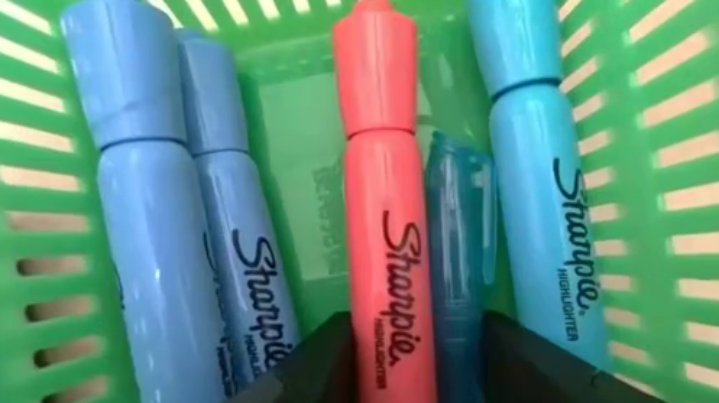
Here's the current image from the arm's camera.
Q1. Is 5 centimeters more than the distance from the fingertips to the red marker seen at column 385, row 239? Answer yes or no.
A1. yes

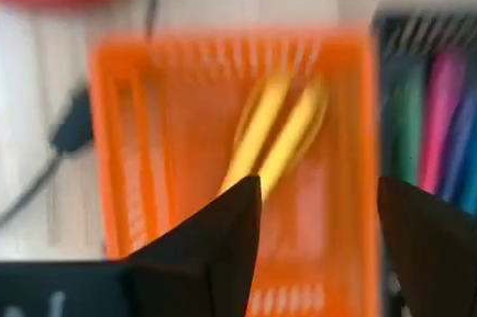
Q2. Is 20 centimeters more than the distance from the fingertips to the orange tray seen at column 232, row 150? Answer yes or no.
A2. yes

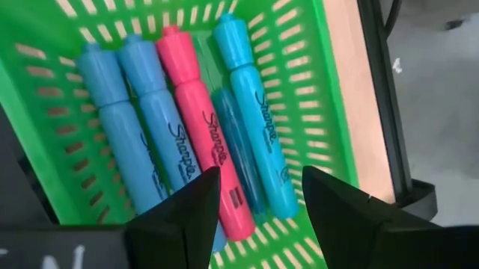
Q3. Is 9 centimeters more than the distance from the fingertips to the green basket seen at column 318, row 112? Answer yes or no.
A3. yes

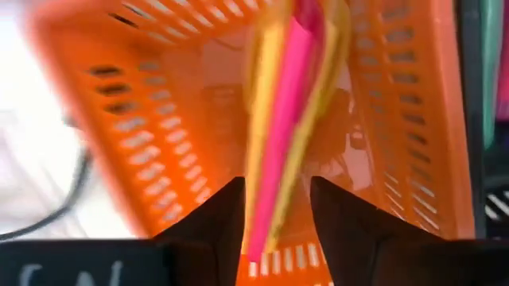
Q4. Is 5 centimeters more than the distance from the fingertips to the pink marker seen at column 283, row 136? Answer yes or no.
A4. yes

